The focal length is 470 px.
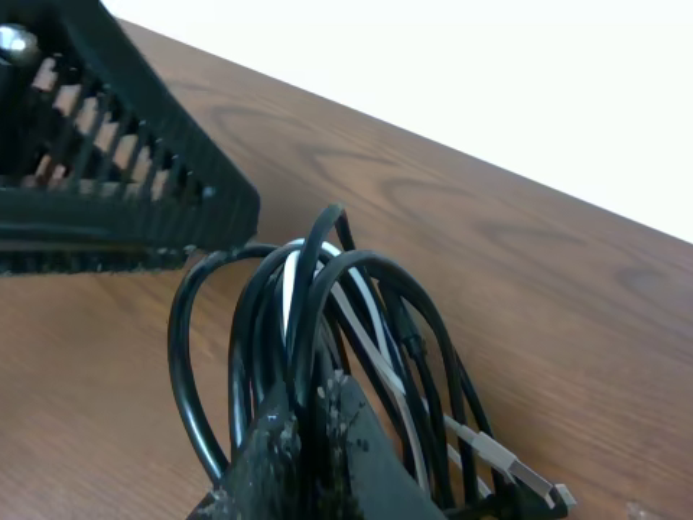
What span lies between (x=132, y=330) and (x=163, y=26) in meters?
0.430

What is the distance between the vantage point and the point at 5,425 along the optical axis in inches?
10.95

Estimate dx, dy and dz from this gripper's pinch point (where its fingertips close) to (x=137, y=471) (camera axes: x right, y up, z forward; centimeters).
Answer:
(-12.1, -9.8, 18.5)

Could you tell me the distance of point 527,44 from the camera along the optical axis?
1.469 feet

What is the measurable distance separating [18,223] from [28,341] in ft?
0.957

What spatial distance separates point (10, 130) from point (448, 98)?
481mm

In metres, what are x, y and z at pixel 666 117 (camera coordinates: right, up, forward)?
(0.288, 0.129, 0.450)

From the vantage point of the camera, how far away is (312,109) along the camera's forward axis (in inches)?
21.28

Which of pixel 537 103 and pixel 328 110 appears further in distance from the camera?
pixel 328 110

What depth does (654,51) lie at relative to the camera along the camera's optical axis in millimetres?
419

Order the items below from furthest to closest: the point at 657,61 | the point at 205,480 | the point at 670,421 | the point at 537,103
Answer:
1. the point at 537,103
2. the point at 657,61
3. the point at 670,421
4. the point at 205,480

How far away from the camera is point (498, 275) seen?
0.440m

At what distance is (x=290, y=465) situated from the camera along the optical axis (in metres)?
0.068

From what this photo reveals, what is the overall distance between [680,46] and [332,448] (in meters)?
0.482

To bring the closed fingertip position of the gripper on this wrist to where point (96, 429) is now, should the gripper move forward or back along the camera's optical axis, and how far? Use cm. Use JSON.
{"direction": "forward", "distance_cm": 19.5}

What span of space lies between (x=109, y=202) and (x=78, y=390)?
26.2 centimetres

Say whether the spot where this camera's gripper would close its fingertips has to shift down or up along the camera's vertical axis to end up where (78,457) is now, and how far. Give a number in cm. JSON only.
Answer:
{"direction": "down", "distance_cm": 8.9}

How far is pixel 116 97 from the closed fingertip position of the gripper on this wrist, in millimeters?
81

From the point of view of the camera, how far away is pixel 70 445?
28.0cm

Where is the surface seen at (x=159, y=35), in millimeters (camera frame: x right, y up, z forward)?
(-241, 290, 579)

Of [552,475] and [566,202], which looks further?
[566,202]

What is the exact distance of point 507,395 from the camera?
0.367m

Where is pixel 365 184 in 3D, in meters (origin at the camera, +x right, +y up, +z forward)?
(0.018, 0.077, 0.481)

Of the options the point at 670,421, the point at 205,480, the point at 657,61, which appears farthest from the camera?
the point at 657,61

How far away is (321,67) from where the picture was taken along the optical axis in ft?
1.756

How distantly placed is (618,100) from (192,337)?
0.433 meters
